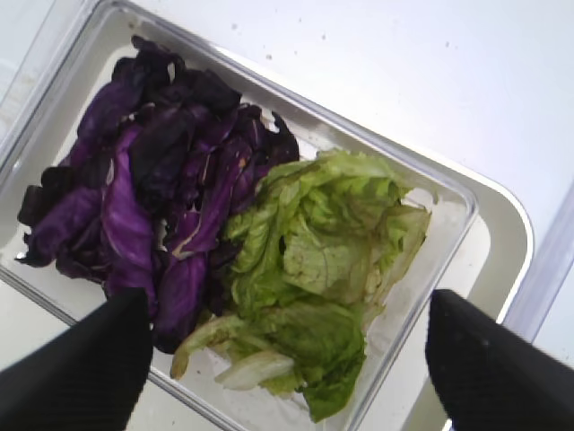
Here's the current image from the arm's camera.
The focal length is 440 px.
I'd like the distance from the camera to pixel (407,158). 8.2 inches
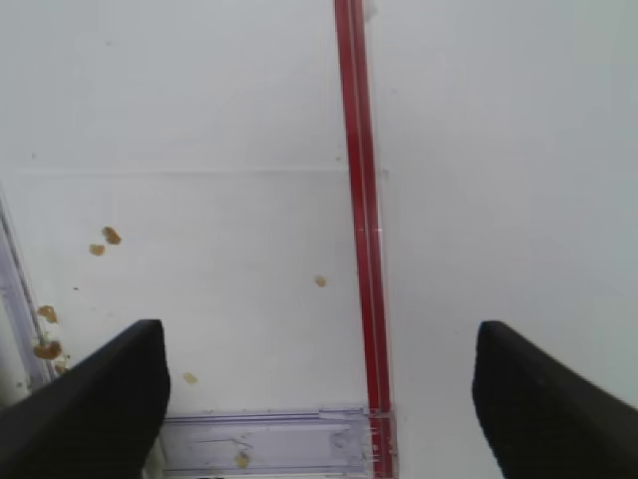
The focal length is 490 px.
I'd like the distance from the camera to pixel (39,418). 3.0 inches
